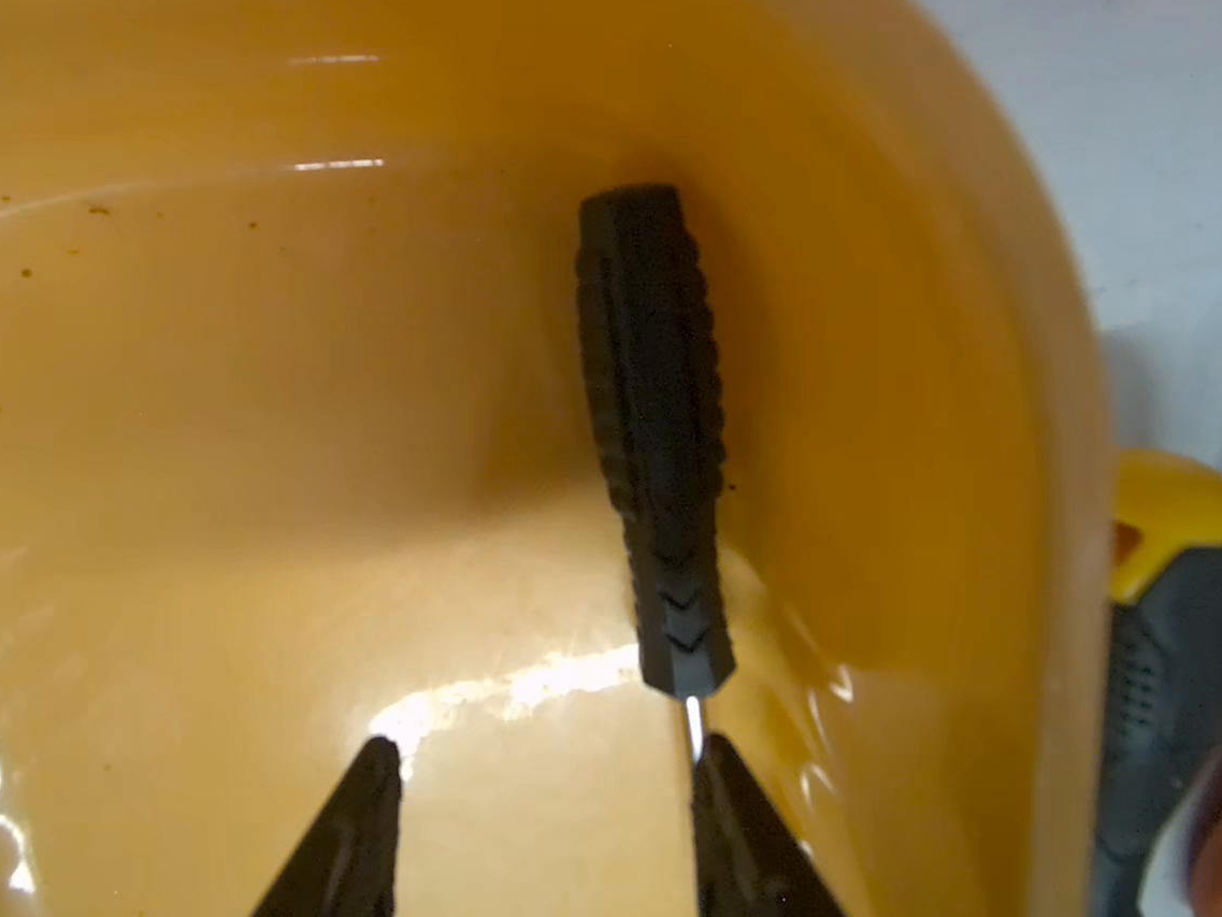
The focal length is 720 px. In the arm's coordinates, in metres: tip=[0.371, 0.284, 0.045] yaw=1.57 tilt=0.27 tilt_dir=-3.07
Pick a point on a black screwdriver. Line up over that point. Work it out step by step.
Black screwdriver: pixel (651, 439)
Where the gripper would land: (542, 648)
Error right in the image ≈ 0.014 m
Error up in the image ≈ 0.041 m
Image right, in the arm's axes = (cos(yaw), sin(yaw)) = (cos(1.57), sin(1.57)) = (0.001, 1.000)
Image up, in the arm's axes = (-sin(yaw), cos(yaw)) = (-1.000, 0.001)
Move = error right × image right + error up × image up = 0.014 × (0.001, 1.000) + 0.041 × (-1.000, 0.001) = (-0.041, 0.014) m
Target = tip + move = (0.371, 0.284) + (-0.041, 0.014) = (0.330, 0.298) m
Length of the move = √((-0.041)² + 0.014²) = 0.043 m
Lined up before the move (within 0.02 m)? 0.043 ≥ 0.02, so no
